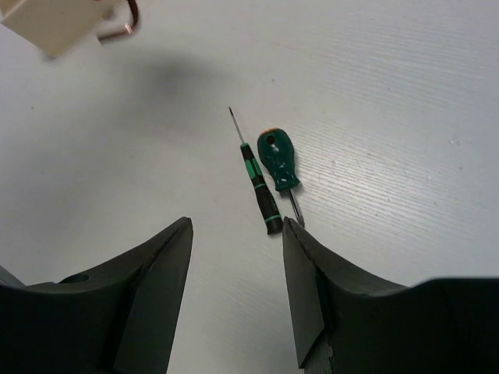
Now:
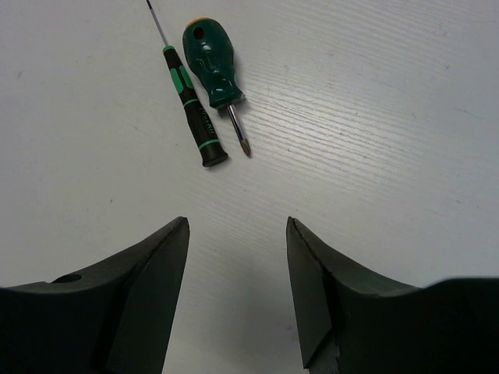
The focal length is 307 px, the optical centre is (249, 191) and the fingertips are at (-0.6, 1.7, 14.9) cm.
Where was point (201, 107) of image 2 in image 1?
[267, 189]
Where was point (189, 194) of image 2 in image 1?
[254, 255]
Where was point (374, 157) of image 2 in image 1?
[404, 234]
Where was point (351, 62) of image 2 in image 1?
[384, 160]
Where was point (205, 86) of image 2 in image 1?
[272, 176]
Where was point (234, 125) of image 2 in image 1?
[292, 204]
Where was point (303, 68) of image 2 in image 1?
[347, 163]
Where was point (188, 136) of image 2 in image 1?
[257, 211]
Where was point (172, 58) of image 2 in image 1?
[247, 152]
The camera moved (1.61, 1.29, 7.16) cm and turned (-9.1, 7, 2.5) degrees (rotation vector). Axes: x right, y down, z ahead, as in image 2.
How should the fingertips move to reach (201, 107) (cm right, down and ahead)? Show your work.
Match in image 1: (267, 189)
Lens distortion: small
With the camera's turn undone = (267, 189) rotated by (9.1, -7, -2.5) degrees = (228, 140)
Parallax in y = 140 - 107 = 33 px
Pixels from centre = 140 - 191 = -51 px
Depth = (focal length * move down - pixels from centre * move ahead) / parallax = (307 * 1.29 - (-51) * 7.16) / 33 = (396.03 - (-365.16)) / 33 = 761.19 / 33 = 23.1 cm
Right of the camera = (x - centre x) * depth / focal length = (201 - 249) * 23.1 / 307 = -3.6 cm
Down from the camera = (y - centre y) * depth / focal length = (107 - 191) * 23.1 / 307 = -6.3 cm
Offset = (right, down, depth) - fingertips = (-3.6, -6.3, 23.1) - (-0.6, 1.7, 14.9) = (-3.0, -8.0, 8.2) cm
Would closing now pinch that exact spot? no
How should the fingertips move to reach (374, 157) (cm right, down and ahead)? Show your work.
Match in image 1: (404, 234)
Lens distortion: small, but the shift is too small to rely on once the turn is undone
Estimated depth ~ 21.0 cm
Right of the camera = (x - centre x) * depth / focal length = (374 - 249) * 21.0 / 307 = 8.6 cm
Down from the camera = (y - centre y) * depth / focal length = (157 - 191) * 21.0 / 307 = -2.3 cm
Offset = (right, down, depth) - fingertips = (8.6, -2.3, 21.0) - (-0.6, 1.7, 14.9) = (9.2, -4.0, 6.1) cm
Would closing now pinch that exact spot? no
